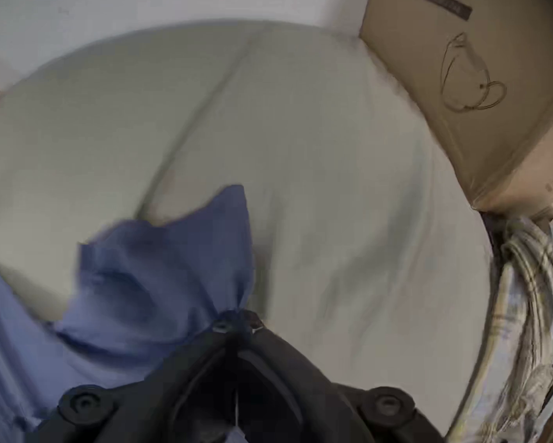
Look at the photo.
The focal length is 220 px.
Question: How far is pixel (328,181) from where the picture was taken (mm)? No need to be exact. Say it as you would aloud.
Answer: Two hundred one millimetres.

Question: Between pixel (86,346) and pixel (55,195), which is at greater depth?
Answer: Pixel (55,195).

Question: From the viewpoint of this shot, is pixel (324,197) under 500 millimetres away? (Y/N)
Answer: Y.

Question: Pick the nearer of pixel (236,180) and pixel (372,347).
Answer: Pixel (372,347).

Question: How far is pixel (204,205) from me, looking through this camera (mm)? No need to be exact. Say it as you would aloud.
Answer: One hundred sixty-seven millimetres.

